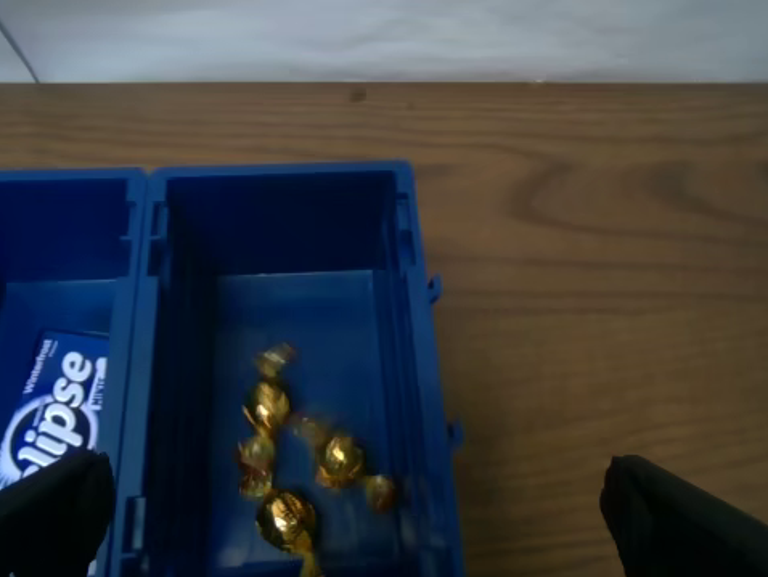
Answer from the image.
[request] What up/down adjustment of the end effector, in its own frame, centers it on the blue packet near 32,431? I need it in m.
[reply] The gripper should go 0.055 meters down.
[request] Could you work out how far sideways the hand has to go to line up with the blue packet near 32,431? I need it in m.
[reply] 0.117 meters to the left, roughly.
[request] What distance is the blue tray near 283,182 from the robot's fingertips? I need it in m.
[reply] 0.130 meters away.
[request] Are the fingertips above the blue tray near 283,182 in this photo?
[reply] No.
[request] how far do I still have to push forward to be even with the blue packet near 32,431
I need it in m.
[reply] 0.063 meters along the approach axis.
